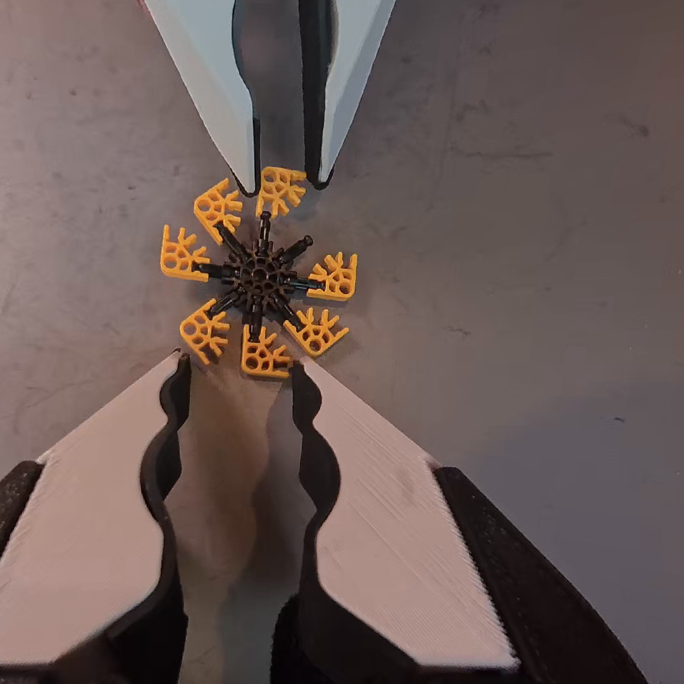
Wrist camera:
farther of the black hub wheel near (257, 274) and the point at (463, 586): black hub wheel near (257, 274)
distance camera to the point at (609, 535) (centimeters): 16.3
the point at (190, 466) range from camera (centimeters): 13.9
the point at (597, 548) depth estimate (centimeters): 16.0
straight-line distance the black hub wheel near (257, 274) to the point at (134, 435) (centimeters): 7.8
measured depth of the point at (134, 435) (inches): 3.7
